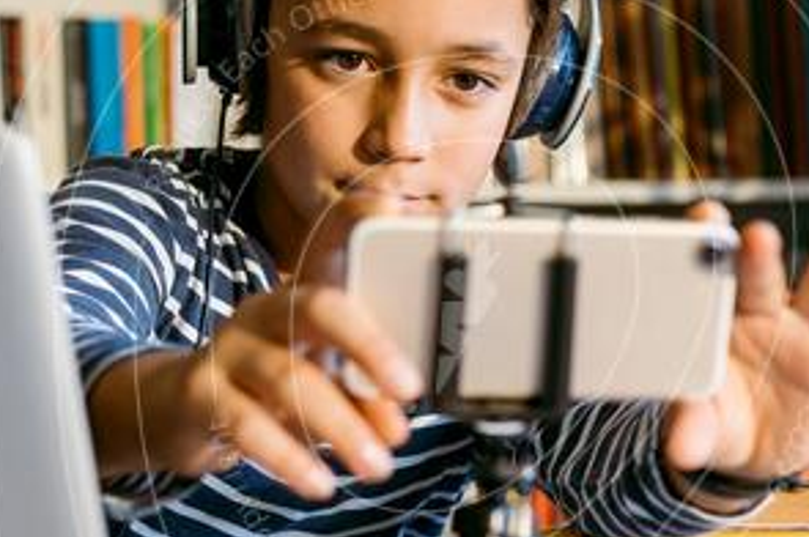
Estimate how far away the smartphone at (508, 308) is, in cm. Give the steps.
Edge pixels: (347, 293), (734, 293)
True size across the view ≈ 10.9 cm
Size in pixels = 734 - 347 = 387 px
Focal length ≈ 1980 px
Depth = focal length × true size / size in pixels = 1980 × 10.9 / 387 = 55.8 cm
